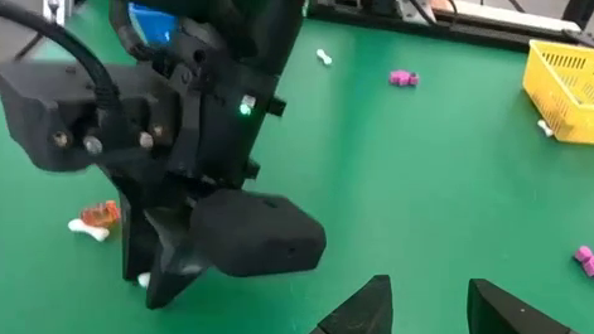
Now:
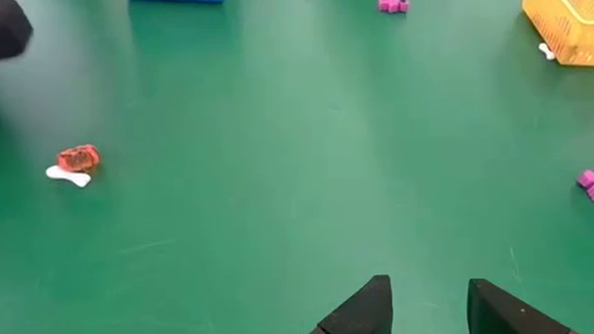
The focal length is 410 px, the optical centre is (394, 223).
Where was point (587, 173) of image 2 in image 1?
[582, 249]
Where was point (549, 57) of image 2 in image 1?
[547, 133]
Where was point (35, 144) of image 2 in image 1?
[61, 196]
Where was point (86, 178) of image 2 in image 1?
[104, 232]
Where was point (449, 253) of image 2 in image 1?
[449, 323]
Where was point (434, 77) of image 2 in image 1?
[439, 148]
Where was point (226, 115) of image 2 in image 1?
hidden
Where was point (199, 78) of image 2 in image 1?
hidden
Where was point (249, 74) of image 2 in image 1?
[266, 138]
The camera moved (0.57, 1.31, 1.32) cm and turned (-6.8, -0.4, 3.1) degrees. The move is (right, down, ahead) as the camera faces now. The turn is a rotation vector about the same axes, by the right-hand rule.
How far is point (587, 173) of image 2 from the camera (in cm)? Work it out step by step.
Match in image 1: (582, 249)
Lens distortion: small
Corrected for the turn = (582, 249) rotated by (6.8, 0.4, -3.1) degrees = (585, 190)
Parallax in y = 190 - 173 = 17 px
Pixels from centre = 190 - 223 = -33 px
Depth = (focal length * move down - pixels from centre * move ahead) / parallax = (410 * 1.31 - (-33) * 1.32) / 17 = (537.1 - (-43.56)) / 17 = 580.66 / 17 = 34.2 cm
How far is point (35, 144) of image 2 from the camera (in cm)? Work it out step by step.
Match in image 1: (61, 196)
Lens distortion: small
Corrected for the turn = (61, 196) rotated by (6.8, 0.4, -3.1) degrees = (59, 165)
Parallax in x = 59 - 35 = 24 px
Pixels from centre = 59 - 394 = -335 px
Depth = (focal length * move right - pixels from centre * move ahead) / parallax = (410 * 0.57 - (-335) * 1.32) / 24 = (233.7 - (-442.2)) / 24 = 675.9 / 24 = 28.2 cm
